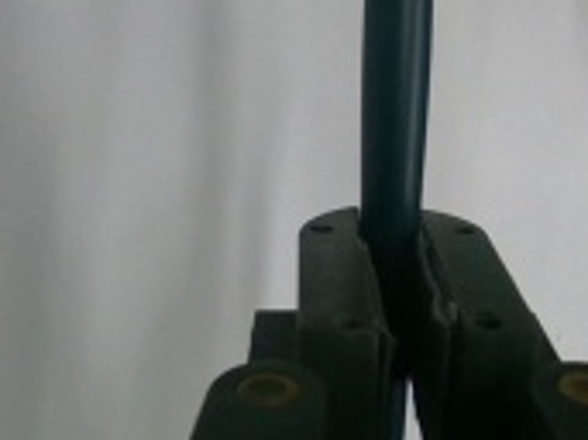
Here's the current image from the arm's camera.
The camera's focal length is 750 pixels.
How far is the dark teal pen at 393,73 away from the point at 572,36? Roughly 8.5 in.
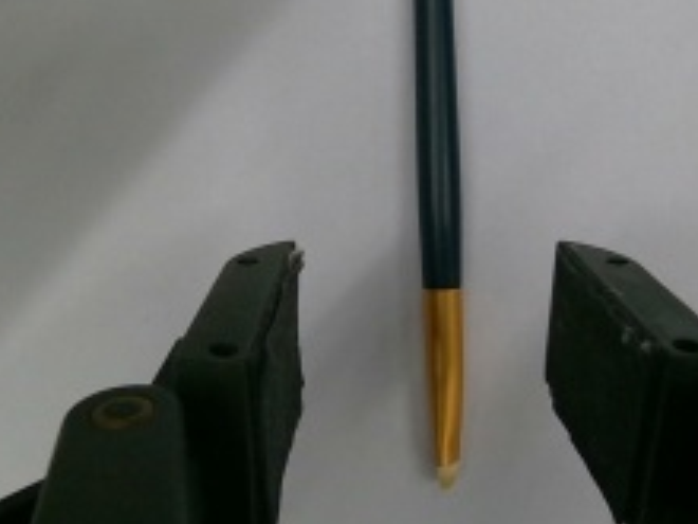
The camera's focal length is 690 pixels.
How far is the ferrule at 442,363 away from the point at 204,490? Roughly 2.6 in.
